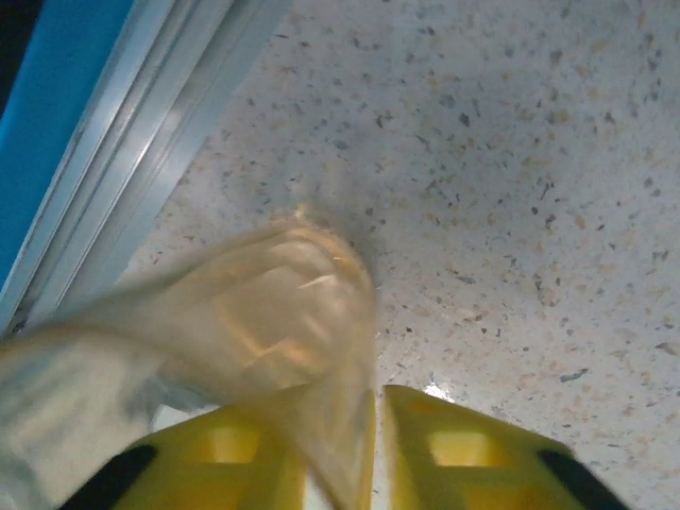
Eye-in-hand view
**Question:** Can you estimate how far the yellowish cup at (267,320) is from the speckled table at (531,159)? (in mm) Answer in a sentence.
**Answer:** Taking depth into account, the speckled table at (531,159) and the yellowish cup at (267,320) are 93 mm apart.

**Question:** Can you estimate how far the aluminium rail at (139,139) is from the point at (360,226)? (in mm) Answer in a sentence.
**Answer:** Taking depth into account, the point at (360,226) and the aluminium rail at (139,139) are 83 mm apart.

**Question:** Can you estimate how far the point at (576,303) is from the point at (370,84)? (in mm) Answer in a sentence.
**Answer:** Taking depth into account, the point at (370,84) and the point at (576,303) are 83 mm apart.

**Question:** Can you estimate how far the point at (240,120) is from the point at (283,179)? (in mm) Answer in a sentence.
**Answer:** Taking depth into account, the point at (283,179) and the point at (240,120) are 22 mm apart.

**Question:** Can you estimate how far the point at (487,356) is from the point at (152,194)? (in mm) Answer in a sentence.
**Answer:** Taking depth into account, the point at (152,194) and the point at (487,356) are 124 mm apart.

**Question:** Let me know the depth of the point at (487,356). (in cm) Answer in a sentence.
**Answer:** Seen from the camera, the point at (487,356) lies at a depth of 12.6 cm.

